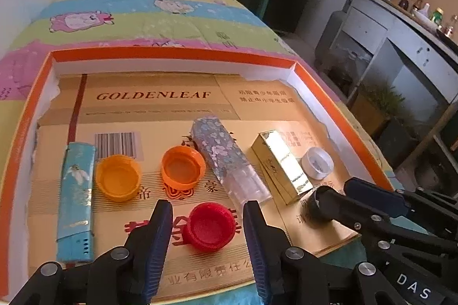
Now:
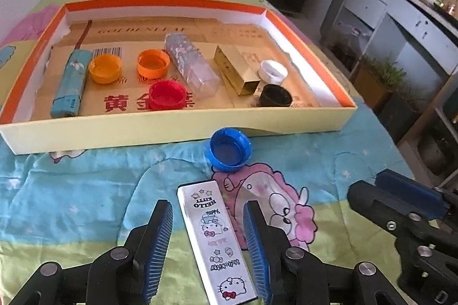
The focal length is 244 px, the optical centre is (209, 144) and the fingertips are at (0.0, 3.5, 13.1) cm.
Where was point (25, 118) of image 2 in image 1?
[22, 256]
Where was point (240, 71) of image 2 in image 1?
[288, 172]
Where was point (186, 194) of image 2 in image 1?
out of view
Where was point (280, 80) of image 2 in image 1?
[327, 174]
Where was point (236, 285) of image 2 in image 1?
out of view
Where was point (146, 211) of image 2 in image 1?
out of view
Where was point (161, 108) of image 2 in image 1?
[207, 249]
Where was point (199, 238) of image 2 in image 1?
out of view
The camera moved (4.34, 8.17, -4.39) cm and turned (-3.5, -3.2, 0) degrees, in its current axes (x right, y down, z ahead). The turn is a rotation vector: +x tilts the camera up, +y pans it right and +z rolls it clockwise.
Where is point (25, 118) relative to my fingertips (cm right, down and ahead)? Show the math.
Same point in image 1: (22, 256)
Lens distortion: too large to triangulate
Depth by eye ≈ 15.6 cm
Right of the camera ≈ -15.0 cm
Down from the camera ≈ -2.1 cm
Offset = (right, down, depth) - fingertips = (-15.0, -2.1, 15.6) - (0.0, 3.5, 13.1) = (-15.0, -5.6, 2.5) cm
If I closed now, would that point be between the fingertips? no
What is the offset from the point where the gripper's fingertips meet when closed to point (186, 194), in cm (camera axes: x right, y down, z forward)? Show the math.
Same point in image 1: out of view, so can't triangulate
Depth by eye ≈ 14.2 cm
Right of the camera = (x - centre x) · depth / focal length = (186 - 209) · 14.2 / 244 = -1.3 cm
Down from the camera = (y - centre y) · depth / focal length = (194 - 144) · 14.2 / 244 = 2.9 cm
Offset = (right, down, depth) - fingertips = (-1.3, 2.9, 14.2) - (0.0, 3.5, 13.1) = (-1.3, -0.6, 1.1) cm
If I closed now, would that point be between the fingertips? maybe
